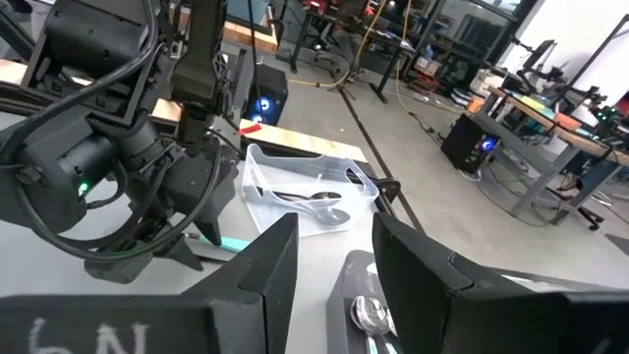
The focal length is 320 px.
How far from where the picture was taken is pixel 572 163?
2939 millimetres

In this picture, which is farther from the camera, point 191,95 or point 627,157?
point 627,157

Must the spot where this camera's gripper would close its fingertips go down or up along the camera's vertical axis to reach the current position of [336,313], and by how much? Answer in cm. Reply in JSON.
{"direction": "down", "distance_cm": 13.8}

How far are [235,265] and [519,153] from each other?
11.480ft

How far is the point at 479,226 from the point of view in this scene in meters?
2.534

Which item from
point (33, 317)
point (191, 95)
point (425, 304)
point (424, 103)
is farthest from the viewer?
point (424, 103)

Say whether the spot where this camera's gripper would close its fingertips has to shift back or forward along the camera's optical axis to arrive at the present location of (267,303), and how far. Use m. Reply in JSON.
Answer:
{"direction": "back", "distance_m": 0.049}

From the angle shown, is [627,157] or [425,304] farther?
[627,157]

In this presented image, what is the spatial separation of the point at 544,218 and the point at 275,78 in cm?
290.8

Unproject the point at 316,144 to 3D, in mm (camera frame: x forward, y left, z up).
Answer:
(771, -10, 73)

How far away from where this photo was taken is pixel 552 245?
2698 mm

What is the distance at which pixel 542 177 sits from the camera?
276.7cm

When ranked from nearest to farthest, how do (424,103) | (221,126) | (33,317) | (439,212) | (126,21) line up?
(33,317) → (126,21) → (221,126) → (439,212) → (424,103)

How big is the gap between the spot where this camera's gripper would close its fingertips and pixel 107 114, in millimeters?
209

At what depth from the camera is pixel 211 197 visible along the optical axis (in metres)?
0.285

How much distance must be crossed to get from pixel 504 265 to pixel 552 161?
4.242 ft

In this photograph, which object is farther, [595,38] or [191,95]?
[595,38]

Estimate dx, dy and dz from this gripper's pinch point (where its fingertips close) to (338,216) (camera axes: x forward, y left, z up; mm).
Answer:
(399, -30, -49)

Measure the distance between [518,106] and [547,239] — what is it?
123.7 cm

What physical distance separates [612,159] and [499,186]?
3.055ft

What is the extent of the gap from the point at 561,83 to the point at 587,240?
5.285ft

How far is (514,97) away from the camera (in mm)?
3040

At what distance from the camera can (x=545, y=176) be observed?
8.979 feet

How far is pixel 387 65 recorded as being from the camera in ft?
15.480

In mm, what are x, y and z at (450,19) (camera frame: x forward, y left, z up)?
(4403, -1915, 2156)

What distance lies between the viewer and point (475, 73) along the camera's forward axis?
4.867 meters

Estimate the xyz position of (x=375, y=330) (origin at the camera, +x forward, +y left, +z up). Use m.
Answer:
(0.369, -0.073, -0.182)
